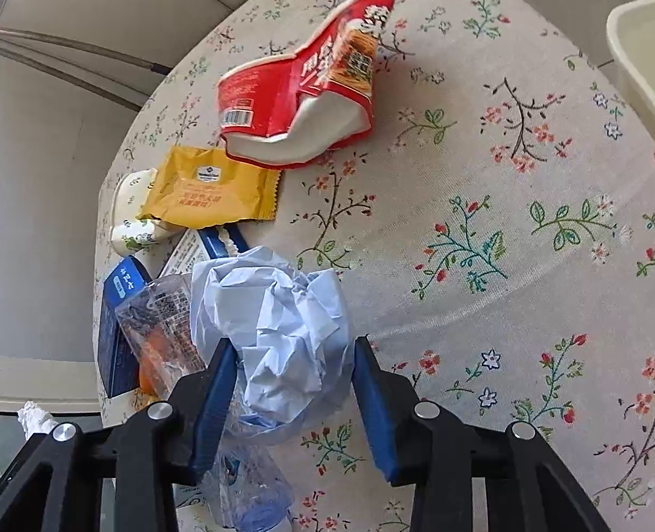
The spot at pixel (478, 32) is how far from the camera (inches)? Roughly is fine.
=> 6 in
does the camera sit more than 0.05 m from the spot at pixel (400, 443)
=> yes
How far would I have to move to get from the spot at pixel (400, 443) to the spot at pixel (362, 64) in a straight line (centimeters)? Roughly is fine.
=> 15 cm
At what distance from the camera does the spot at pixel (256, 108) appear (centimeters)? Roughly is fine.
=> 18 cm
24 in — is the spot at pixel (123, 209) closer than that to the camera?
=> yes
